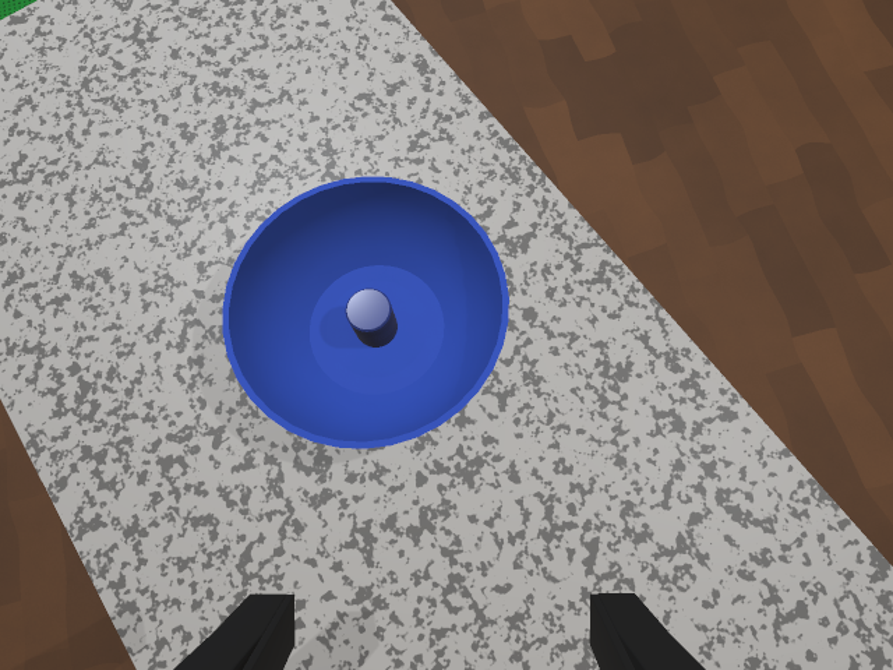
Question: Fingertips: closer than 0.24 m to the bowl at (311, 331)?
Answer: Yep.

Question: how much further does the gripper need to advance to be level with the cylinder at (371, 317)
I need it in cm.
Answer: 13.2 cm more.

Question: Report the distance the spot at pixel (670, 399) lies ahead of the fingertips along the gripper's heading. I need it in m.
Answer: 0.150 m in the pointing direction.

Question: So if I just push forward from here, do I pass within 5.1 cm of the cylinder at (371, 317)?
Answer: Nope.

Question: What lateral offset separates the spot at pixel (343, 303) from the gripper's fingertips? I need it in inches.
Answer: For the spot at pixel (343, 303): 2.1 in to the left.

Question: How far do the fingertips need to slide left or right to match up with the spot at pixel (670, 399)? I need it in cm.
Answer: 11.0 cm to the right, approximately.

